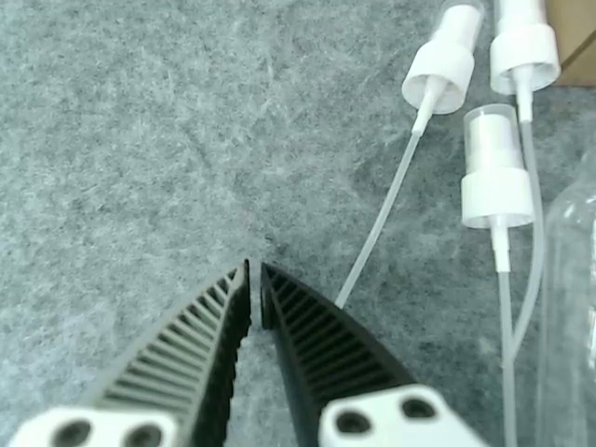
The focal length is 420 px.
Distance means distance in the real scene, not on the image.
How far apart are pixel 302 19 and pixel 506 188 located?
0.336 feet

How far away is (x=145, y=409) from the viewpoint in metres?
0.079

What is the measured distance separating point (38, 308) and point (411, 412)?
0.447 ft

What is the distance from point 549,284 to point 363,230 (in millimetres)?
65

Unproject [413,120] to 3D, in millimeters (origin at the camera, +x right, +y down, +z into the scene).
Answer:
(44, -40, 157)

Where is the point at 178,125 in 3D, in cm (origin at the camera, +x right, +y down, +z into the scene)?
(-4.5, -3.9, 16.2)

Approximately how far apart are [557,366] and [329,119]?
0.115 m

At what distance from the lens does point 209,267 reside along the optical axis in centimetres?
15.0

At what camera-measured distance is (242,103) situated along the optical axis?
0.531 ft

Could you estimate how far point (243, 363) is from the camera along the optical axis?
0.143m

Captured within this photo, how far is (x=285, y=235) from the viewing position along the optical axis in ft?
0.495

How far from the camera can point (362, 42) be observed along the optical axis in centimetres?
16.4

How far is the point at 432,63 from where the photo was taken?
0.140 meters

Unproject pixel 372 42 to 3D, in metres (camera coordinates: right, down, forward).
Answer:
(0.030, -0.072, 0.164)

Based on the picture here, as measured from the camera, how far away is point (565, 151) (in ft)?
0.501

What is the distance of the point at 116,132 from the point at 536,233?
15.9 centimetres

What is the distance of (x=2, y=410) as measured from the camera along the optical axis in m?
0.145

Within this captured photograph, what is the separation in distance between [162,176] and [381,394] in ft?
0.377
